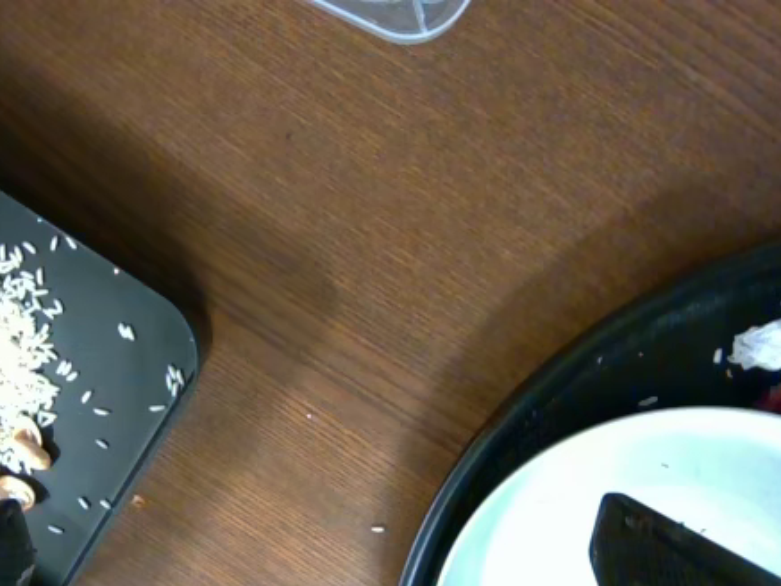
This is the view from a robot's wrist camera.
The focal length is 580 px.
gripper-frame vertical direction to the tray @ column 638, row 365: down
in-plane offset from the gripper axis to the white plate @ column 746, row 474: right by 162 mm; down by 74 mm
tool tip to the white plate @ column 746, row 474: 204 mm
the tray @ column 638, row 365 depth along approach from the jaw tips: 117 mm
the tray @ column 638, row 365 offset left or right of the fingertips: right by 122 mm
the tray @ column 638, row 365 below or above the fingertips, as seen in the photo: above
